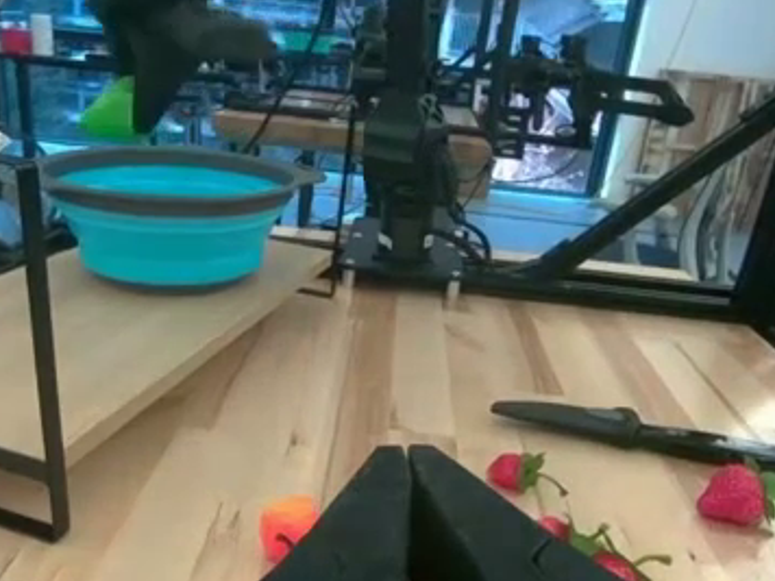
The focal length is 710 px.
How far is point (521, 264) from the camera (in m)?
0.76
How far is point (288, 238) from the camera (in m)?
0.79
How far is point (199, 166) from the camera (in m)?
0.62
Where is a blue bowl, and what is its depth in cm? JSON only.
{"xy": [175, 207], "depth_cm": 47.7}
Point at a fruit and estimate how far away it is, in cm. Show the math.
Pixel: (745, 490)
Edges: (740, 523), (751, 469)
Size in the image = √((751 − 740)² + (523 − 469)²) = 55 px
Physical size ≈ 3.1 cm
Depth = focal length × physical size / size in the image = 710 × 3.1 / 55 = 40.0 cm
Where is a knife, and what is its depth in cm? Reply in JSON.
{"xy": [610, 425], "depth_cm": 47.9}
